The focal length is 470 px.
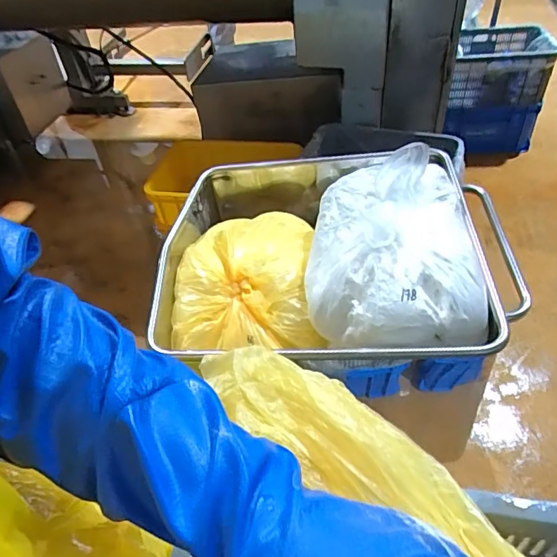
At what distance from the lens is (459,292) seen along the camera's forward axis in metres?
0.876

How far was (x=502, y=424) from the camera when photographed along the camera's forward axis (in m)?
1.635

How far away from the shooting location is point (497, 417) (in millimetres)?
1650

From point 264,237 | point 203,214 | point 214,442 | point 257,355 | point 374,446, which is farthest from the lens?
point 203,214

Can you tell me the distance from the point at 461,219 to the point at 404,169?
167mm

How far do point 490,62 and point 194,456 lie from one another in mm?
2682

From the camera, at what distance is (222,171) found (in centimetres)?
138.7

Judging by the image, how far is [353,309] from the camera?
91.7 centimetres

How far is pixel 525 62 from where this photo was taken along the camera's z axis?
7.985 ft

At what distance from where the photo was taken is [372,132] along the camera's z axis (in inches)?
75.77

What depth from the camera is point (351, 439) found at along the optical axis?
0.364m

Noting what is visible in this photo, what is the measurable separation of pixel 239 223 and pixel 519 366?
3.776ft

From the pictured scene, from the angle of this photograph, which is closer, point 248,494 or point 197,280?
point 248,494

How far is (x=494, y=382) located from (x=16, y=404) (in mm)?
1700

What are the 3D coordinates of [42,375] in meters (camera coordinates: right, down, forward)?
(-0.140, 0.058, 0.280)

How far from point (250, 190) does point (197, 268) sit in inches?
19.69

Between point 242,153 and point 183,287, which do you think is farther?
point 242,153

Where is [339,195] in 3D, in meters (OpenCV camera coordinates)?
(0.144, -0.198, 1.121)

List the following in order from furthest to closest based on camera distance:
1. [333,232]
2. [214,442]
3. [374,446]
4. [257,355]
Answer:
[333,232]
[257,355]
[374,446]
[214,442]

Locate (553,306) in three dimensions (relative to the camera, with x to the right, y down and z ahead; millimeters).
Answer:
(1089, 113, 1868)

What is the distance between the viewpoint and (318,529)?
0.227 metres

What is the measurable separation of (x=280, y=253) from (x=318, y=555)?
94.1 cm

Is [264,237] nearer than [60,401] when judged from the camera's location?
No
